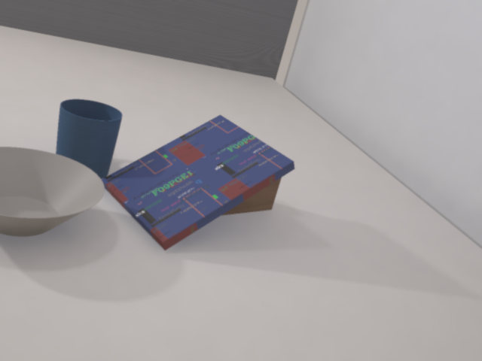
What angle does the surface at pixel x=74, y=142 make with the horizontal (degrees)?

around 87 deg

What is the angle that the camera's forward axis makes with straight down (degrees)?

around 69 deg

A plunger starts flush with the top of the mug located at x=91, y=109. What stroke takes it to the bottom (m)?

around 0.086 metres

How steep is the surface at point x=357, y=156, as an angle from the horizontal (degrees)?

around 0 deg

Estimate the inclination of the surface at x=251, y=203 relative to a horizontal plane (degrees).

around 90 deg

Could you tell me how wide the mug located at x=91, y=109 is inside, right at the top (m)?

around 0.080 metres

